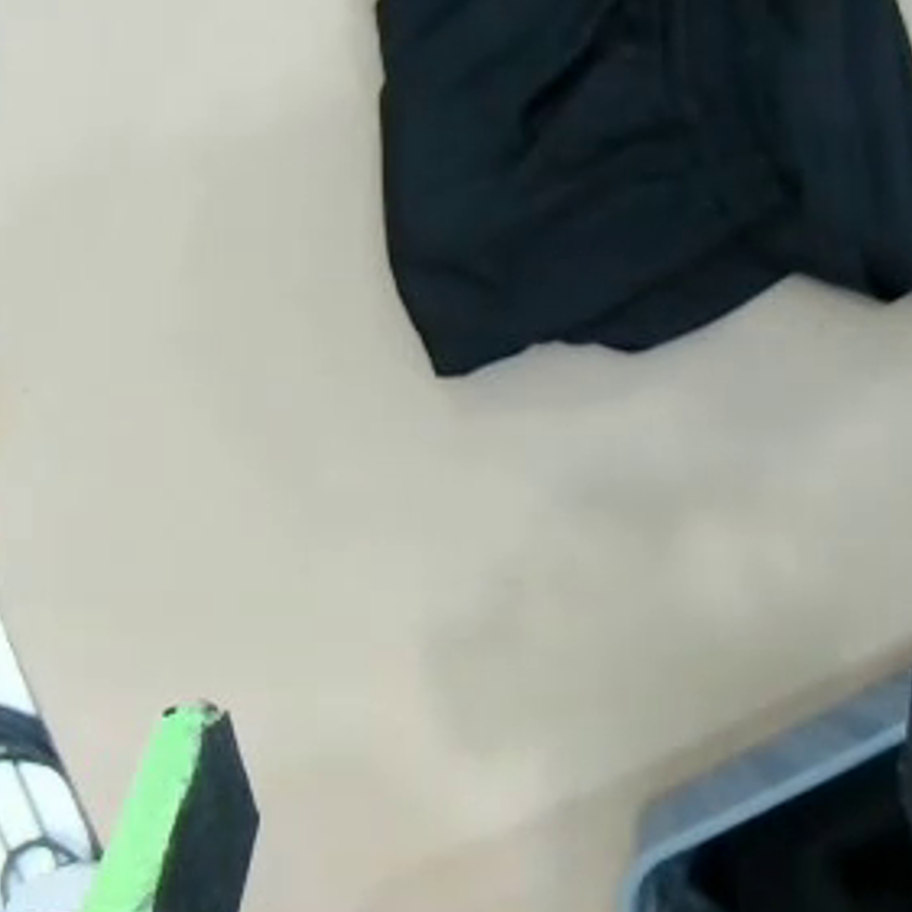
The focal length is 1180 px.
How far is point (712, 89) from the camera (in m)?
0.490
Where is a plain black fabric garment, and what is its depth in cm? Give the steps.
Location: (653, 89)
Endpoints: (385, 152), (911, 47)
Size in the image = sqrt((911 - 385)**2 + (152 - 47)**2) = 536 px
True size ~ 24.2 cm
Distance = focal length * true size / size in the image = 1180 * 24.2 / 536 = 53.3 cm
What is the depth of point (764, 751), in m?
0.461
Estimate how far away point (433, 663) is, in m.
0.490
